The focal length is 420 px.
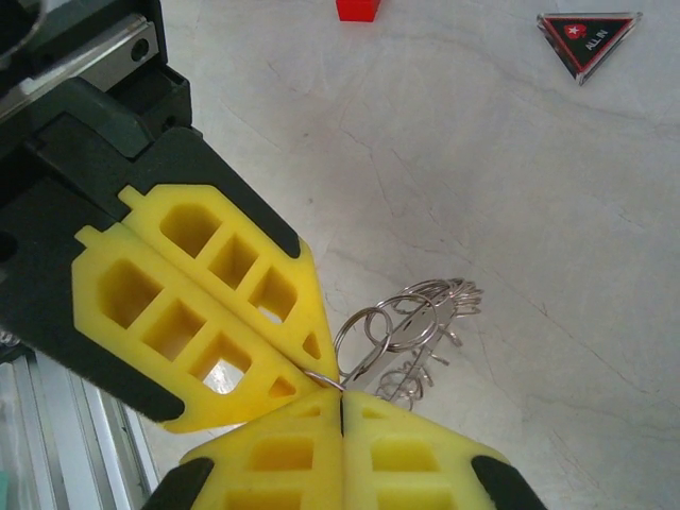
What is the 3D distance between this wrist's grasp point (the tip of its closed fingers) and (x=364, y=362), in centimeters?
16.4

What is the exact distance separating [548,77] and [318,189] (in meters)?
0.189

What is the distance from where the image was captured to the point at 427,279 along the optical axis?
26.9 centimetres

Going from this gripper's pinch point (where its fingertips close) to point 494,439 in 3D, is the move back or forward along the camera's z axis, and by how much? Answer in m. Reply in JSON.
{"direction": "forward", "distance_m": 0.135}

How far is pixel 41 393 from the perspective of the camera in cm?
29.9

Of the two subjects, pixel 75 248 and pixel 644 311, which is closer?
pixel 75 248

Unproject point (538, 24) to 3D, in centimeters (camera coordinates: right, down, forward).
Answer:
(15.8, -18.0, 32.1)

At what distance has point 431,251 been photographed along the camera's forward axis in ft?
0.903

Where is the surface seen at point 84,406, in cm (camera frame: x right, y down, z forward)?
(-17.5, 10.5, 28.8)

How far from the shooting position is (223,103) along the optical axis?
1.199ft

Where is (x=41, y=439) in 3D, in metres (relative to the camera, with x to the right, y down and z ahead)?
(-0.202, 0.126, 0.285)

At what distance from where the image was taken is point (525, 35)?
32.3cm

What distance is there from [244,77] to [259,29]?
0.191ft

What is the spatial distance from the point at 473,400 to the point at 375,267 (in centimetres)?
10.0

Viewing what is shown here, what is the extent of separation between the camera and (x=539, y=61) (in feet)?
1.022

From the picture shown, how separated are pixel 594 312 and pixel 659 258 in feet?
0.168

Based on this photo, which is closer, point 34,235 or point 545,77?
point 34,235

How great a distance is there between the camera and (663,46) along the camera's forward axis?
0.293 metres

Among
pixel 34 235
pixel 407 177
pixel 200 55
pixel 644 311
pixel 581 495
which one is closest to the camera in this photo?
pixel 34 235

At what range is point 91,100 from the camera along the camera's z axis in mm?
83

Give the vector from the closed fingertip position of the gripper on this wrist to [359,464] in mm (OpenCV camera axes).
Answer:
(2, -4, -31)

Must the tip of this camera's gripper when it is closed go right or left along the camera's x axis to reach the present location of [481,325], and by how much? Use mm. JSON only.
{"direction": "right", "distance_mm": 87}

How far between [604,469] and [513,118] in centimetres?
22.6

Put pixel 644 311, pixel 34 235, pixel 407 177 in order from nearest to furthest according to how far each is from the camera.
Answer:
pixel 34 235
pixel 644 311
pixel 407 177

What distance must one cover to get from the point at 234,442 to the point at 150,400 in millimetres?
20

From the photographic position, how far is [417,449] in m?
0.070

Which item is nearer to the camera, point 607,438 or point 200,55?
point 607,438
